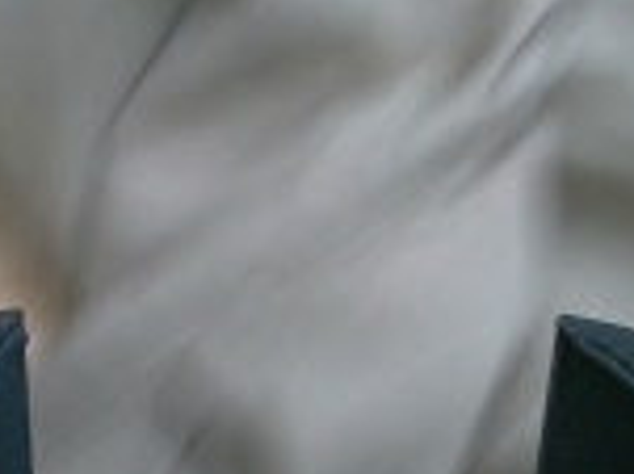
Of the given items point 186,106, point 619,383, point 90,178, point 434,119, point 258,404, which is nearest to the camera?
point 619,383

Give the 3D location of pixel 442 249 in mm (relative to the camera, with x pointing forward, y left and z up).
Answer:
(210, -27, -3)

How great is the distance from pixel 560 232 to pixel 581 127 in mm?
36

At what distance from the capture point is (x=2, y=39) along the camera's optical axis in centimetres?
19.9

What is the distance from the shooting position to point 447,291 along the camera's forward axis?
20.1 centimetres

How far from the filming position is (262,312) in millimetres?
183

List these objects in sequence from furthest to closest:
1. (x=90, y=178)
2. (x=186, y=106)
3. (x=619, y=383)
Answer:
1. (x=186, y=106)
2. (x=90, y=178)
3. (x=619, y=383)

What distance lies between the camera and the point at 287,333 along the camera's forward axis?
0.594 feet

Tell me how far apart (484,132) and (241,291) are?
89 millimetres

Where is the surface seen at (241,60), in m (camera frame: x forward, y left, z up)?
(0.221, 0.019, 0.042)

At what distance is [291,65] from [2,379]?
15.3 centimetres

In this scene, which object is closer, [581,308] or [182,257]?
[182,257]

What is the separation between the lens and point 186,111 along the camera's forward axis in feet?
0.688

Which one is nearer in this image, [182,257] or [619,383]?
[619,383]

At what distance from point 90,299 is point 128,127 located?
0.150 feet

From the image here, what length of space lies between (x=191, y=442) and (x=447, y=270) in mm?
74

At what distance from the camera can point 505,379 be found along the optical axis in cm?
18.9

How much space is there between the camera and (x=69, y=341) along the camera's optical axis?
166mm

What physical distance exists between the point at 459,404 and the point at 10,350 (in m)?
0.108

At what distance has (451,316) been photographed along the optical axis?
19.5 centimetres

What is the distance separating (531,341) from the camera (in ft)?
0.662

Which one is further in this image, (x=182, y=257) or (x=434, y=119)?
(x=434, y=119)

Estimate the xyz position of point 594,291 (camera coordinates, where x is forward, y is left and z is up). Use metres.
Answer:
(0.227, -0.065, -0.014)
